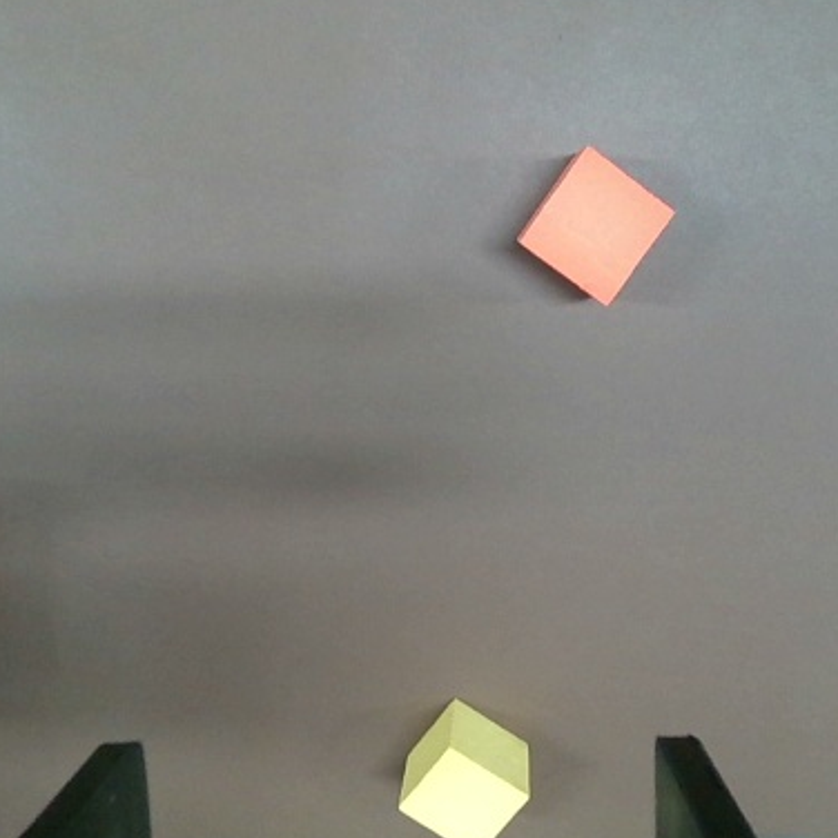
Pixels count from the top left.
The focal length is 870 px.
open gripper how much for the yellow block near x=466, y=770, in inches? Roughly is fine.
Answer: 3 inches
check: width of the orange block near x=596, y=223 < 5 inches?
Answer: yes
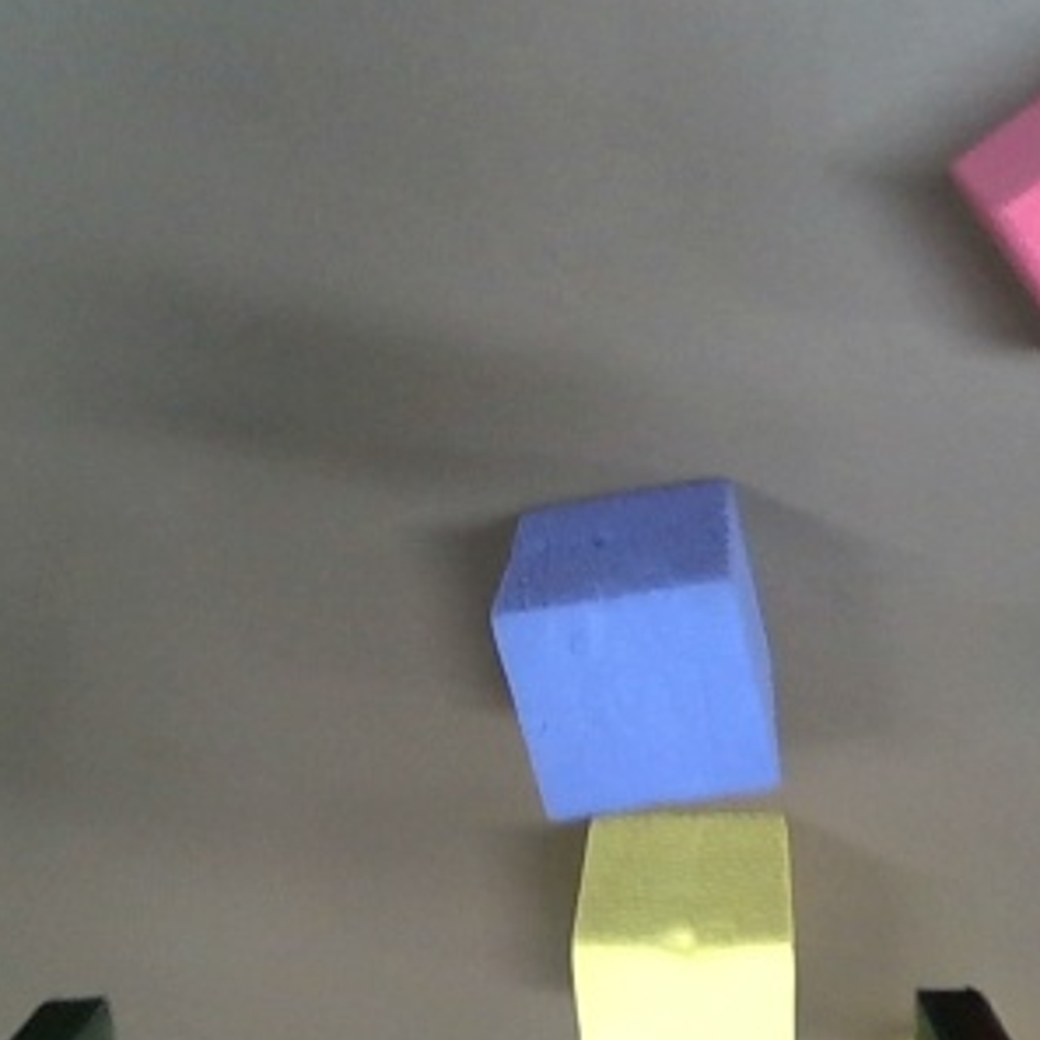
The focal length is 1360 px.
check: width of the sky-blue block near x=625, y=618 < 5 inches?
Answer: yes
